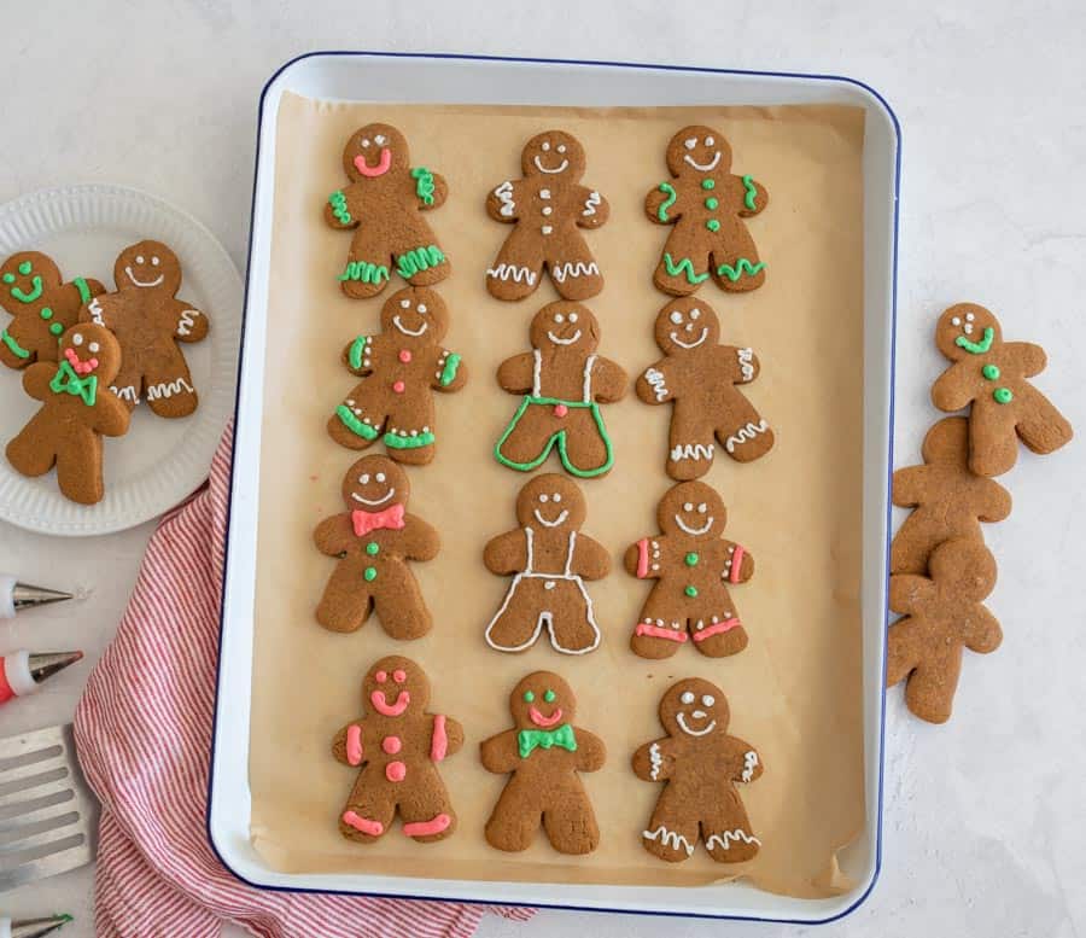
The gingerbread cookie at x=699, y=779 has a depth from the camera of 0.815 meters.
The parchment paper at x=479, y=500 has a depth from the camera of 0.841 meters.
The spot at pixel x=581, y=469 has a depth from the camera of 0.836 meters.
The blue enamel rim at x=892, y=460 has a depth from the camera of 0.813 meters.
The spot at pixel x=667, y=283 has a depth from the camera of 0.849 meters.
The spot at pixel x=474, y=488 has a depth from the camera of 0.842 meters.
